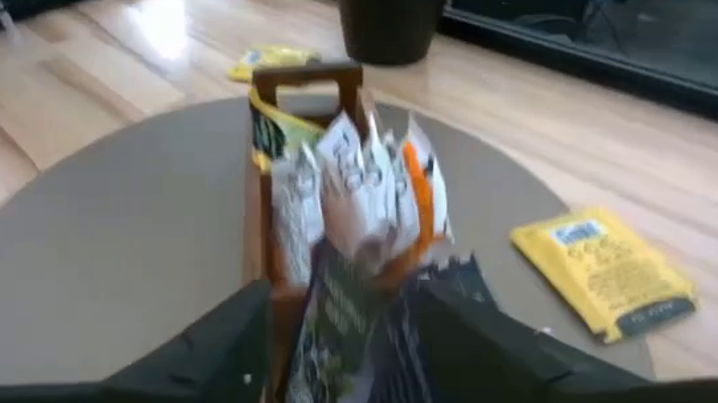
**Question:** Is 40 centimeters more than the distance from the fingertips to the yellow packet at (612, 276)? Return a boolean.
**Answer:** True

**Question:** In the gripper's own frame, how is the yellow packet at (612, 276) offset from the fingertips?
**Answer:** Right by 14.9 centimeters, then down by 4.9 centimeters, then forward by 10.5 centimeters

